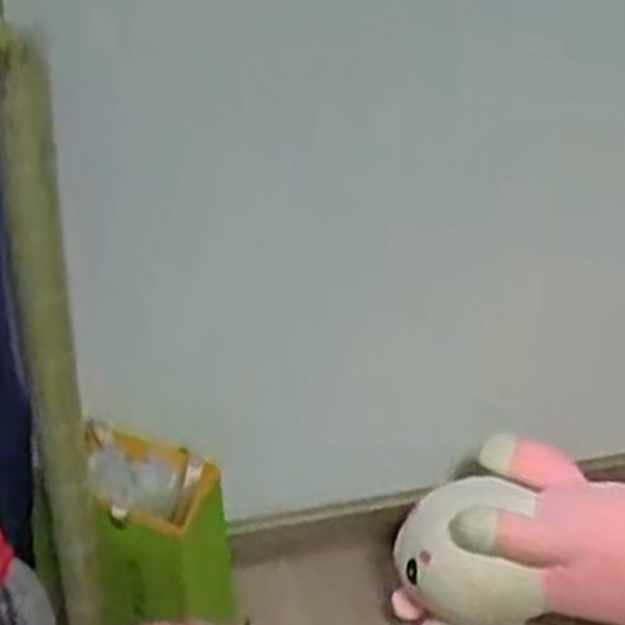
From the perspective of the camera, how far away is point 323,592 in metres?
1.270

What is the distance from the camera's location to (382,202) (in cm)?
173.1

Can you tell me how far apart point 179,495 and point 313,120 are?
2.196 ft

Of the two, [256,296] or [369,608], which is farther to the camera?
[256,296]

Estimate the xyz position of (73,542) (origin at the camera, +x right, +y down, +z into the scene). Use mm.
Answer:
(-214, 207, 1061)

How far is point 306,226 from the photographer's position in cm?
180.4

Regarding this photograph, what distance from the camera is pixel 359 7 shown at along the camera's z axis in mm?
1282

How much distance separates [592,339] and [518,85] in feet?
2.113

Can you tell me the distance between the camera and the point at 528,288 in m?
1.837

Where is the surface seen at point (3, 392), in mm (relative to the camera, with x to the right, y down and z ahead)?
(-271, 70, 1035)

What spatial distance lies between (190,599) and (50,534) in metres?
0.146

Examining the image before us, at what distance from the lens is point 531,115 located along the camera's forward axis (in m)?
1.385

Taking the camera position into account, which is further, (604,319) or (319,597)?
(604,319)

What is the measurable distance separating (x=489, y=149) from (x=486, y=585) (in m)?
0.601

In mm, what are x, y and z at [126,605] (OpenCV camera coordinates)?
(-169, 267, 1073)

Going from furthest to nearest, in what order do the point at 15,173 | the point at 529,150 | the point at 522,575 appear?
the point at 529,150, the point at 522,575, the point at 15,173

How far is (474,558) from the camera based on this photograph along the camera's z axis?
1.157 m

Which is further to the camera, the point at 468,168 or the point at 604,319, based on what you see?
the point at 604,319

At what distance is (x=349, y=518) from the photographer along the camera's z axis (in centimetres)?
138.6

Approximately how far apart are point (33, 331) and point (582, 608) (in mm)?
623

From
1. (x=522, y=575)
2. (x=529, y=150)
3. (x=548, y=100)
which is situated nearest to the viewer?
(x=522, y=575)

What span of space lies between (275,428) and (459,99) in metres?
0.866

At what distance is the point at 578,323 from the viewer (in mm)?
1850
